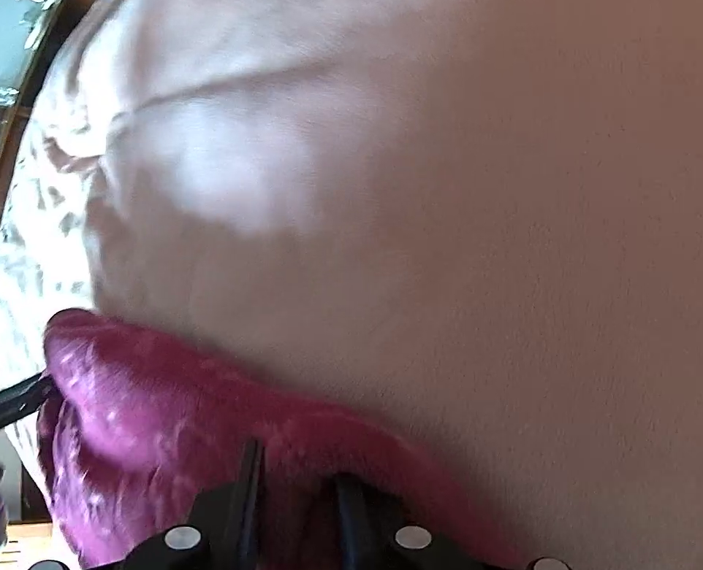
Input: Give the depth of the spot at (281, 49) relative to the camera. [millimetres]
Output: 217
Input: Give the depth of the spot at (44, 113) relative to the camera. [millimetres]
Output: 568
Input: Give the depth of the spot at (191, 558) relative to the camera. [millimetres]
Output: 69
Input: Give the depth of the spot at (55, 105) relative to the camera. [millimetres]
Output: 541
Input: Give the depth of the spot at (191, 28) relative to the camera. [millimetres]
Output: 295
